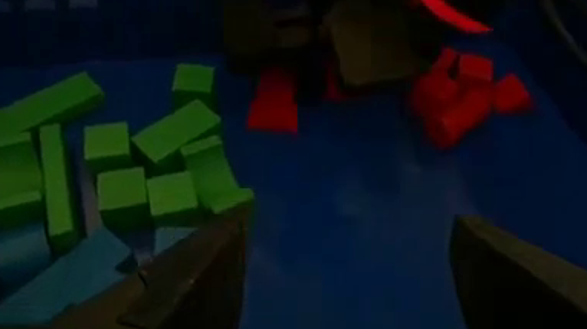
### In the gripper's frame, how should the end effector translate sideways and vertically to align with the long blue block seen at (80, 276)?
0.134 m to the left, 0.115 m down

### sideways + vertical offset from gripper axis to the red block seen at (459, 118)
0.124 m to the right, 0.064 m down

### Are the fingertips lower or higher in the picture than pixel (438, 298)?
higher

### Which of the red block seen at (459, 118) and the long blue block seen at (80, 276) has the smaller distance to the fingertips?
the long blue block

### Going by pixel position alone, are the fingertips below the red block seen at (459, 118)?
yes

